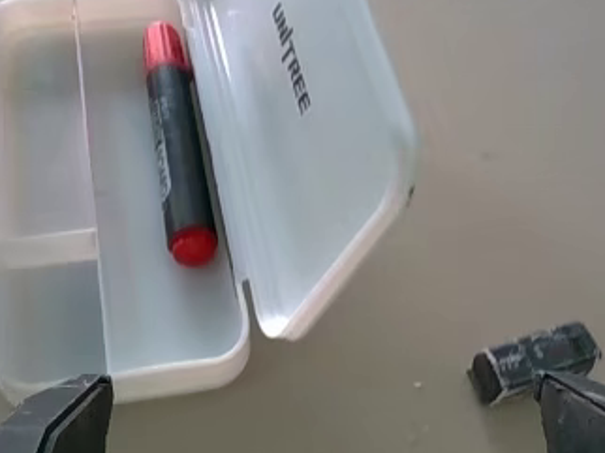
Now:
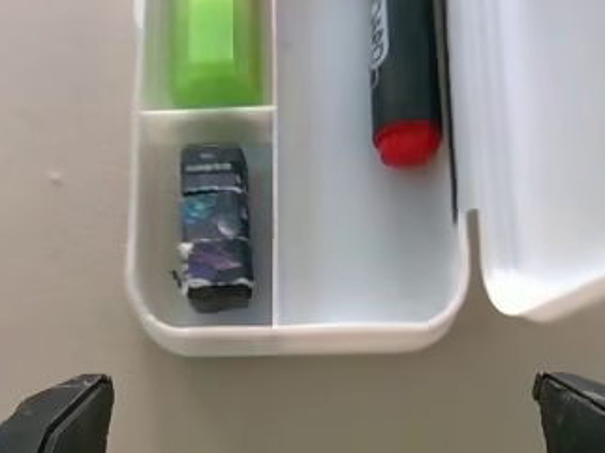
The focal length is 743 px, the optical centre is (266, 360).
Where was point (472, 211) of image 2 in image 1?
[245, 280]
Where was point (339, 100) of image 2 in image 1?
[143, 224]
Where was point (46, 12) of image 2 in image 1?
out of view
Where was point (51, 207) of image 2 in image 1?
out of view
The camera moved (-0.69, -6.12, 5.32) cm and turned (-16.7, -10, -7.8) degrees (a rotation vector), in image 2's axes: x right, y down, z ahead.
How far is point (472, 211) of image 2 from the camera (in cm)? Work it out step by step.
In image 1: (245, 280)
Lens distortion: small
With the camera's turn undone = (245, 280) rotated by (16.7, 10, 7.8) degrees = (408, 52)
Disparity in y = 52 − 211 = -159 px
Pixels from centre = 52 − 360 = -308 px
Depth = (focal length × move down − pixels from centre × move ahead) / disparity = (743 × (-6.12) − (-308) × 5.32) / (-159) = (-4547.16 − (-1638.56)) / (-159) = -2908.6 / (-159) = 18.3 cm
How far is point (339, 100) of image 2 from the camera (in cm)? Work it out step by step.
In image 1: (143, 224)
Lens distortion: small
With the camera's turn undone = (143, 224) rotated by (16.7, 10, 7.8) degrees = (305, -25)
Disparity in y = -25 − 100 = -125 px
Pixels from centre = -25 − 360 = -385 px
Depth = (focal length × move down − pixels from centre × move ahead) / disparity = (743 × (-6.12) − (-385) × 5.32) / (-125) = (-4547.16 − (-2048.2)) / (-125) = -2498.96 / (-125) = 20.0 cm
